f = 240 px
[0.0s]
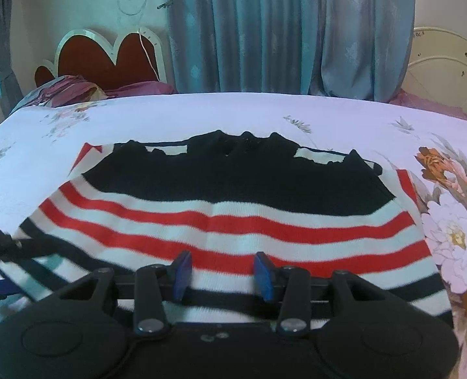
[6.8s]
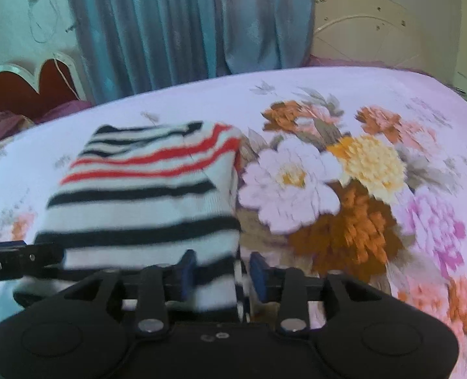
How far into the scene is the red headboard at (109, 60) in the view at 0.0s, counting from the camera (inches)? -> Depth: 55.7 inches.
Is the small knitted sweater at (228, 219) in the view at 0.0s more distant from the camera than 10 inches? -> No.
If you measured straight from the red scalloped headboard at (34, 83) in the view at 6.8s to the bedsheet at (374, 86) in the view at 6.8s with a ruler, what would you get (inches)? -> Roughly 79.4 inches.
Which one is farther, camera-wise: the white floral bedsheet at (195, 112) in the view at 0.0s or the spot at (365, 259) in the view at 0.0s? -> The white floral bedsheet at (195, 112) in the view at 0.0s is more distant.
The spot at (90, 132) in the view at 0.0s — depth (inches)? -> Its depth is about 16.3 inches.
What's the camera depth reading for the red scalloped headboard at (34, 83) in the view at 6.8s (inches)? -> Its depth is about 47.0 inches.
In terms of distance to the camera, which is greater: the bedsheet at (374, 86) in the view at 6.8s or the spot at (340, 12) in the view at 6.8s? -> The spot at (340, 12) in the view at 6.8s is further.
